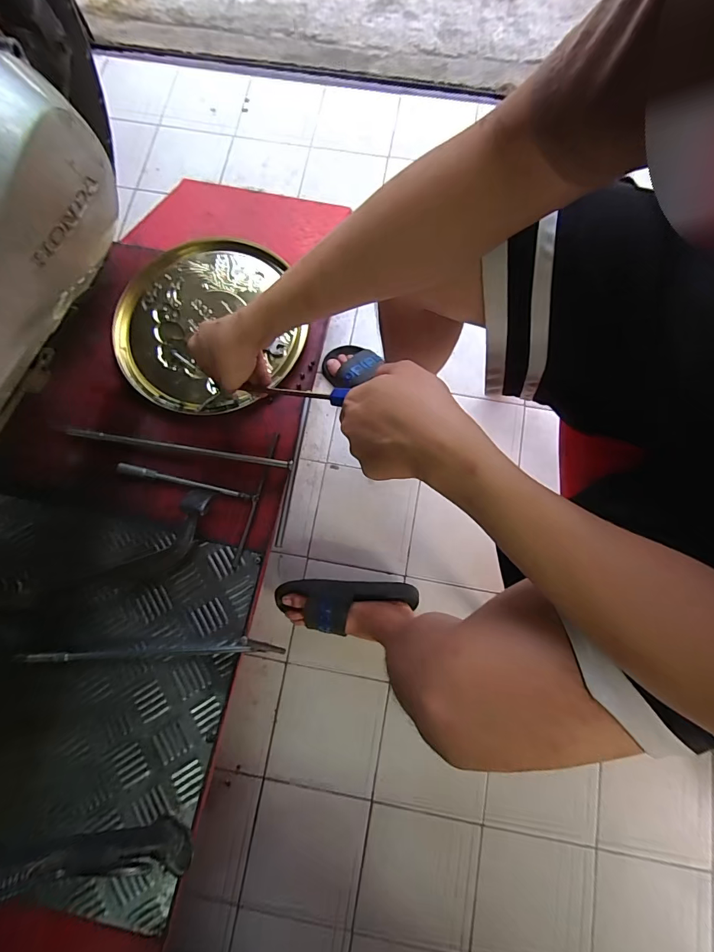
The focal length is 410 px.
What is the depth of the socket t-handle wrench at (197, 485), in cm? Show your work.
Edge pixels: (117, 464), (240, 559)
Actual size parallel to the image plane: about 19.6 cm
Size in pixels = sqrt((240 - 117)^2 + (559 - 464)^2) = 155 px
Distance = focal length * actual size / size in pixels = 410 * 19.6 / 155 = 51.8 cm
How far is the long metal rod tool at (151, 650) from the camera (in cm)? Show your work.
Edge pixels: (16, 655), (277, 645)
Actual size parallel to the image plane: about 30.0 cm
Size in pixels = sqrt((277 - 16)^2 + (655 - 645)^2) = 261 px
Distance = focal length * actual size / size in pixels = 410 * 30.0 / 261 = 47.1 cm
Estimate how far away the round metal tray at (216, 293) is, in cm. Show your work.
Edge pixels: (111, 326), (308, 327)
Actual size parallel to the image plane: about 27.0 cm
Size in pixels = sqrt((308 - 111)^2 + (327 - 326)^2) = 197 px
Distance = focal length * actual size / size in pixels = 410 * 27.0 / 197 = 56.2 cm
